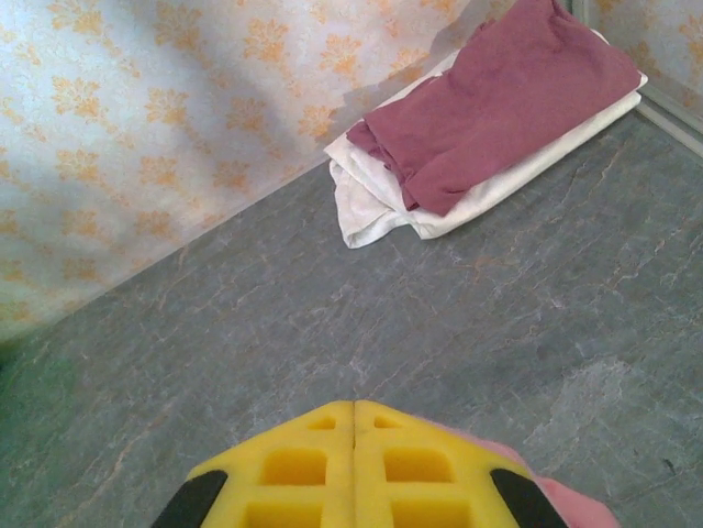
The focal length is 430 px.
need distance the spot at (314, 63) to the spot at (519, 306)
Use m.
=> They're about 0.374 metres apart.
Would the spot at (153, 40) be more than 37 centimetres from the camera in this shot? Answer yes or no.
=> Yes.
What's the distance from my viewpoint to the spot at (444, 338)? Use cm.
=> That's 38.5 centimetres.
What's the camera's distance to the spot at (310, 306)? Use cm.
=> Maybe 46.8 centimetres.
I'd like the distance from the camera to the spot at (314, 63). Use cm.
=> 52.5 centimetres, roughly.
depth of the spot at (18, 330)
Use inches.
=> 27.2 inches, roughly.
